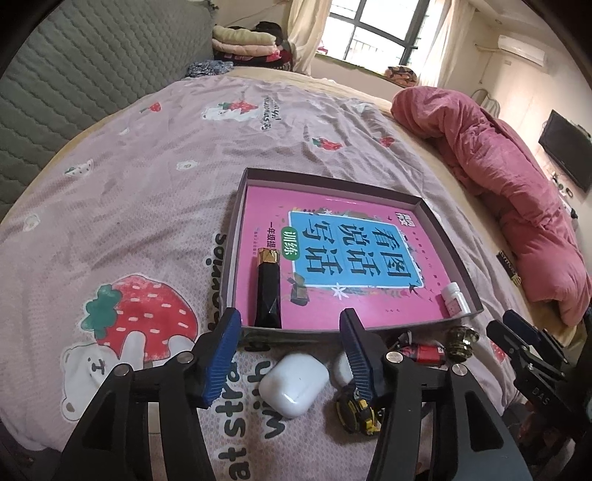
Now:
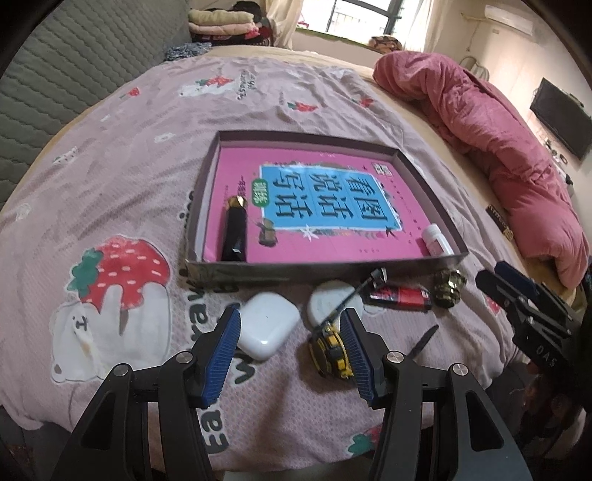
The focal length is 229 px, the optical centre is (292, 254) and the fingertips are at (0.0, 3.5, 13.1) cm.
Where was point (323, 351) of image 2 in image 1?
[354, 413]
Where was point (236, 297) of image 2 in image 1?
[267, 356]
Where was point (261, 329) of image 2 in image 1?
[291, 389]
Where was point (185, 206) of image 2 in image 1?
[212, 251]
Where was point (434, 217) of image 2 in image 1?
[453, 271]
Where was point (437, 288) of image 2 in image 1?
[452, 345]
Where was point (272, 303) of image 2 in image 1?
[303, 363]
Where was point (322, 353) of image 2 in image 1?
[353, 414]
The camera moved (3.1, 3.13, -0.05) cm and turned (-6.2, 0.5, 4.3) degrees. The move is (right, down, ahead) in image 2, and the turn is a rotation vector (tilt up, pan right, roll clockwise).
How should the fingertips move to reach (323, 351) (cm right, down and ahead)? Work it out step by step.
Match in image 1: (354, 413)
Lens distortion: too large to triangulate
Estimated depth ≈ 14.9 cm
Right of the camera ≈ 2.2 cm
Down from the camera ≈ 6.9 cm
Offset = (right, down, depth) − fingertips = (2.2, 6.9, 14.9) − (0.0, 3.5, 13.1) = (2.2, 3.4, 1.8) cm
Between the fingers? no
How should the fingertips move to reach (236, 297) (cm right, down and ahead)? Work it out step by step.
Match in image 1: (267, 356)
Lens distortion: small
Corrected for the turn = (267, 356) rotated by (6.2, -0.5, -4.3) degrees = (273, 329)
Parallax in x = 273 − 236 = 37 px
Pixels from centre = 273 − 292 = -19 px
Depth = (focal length × move right − pixels from centre × move ahead) ÷ parallax = (229 × 3.1 − (-19) × (-0.05)) ÷ 37 = (709.9 − 0.95) ÷ 37 = 708.95 ÷ 37 = 19.2 cm
Right of the camera ≈ -4.9 cm
Down from the camera ≈ 3.8 cm
Offset = (right, down, depth) − fingertips = (-4.9, 3.8, 19.2) − (0.0, 3.5, 13.1) = (-4.9, 0.3, 6.1) cm
Between the fingers? no
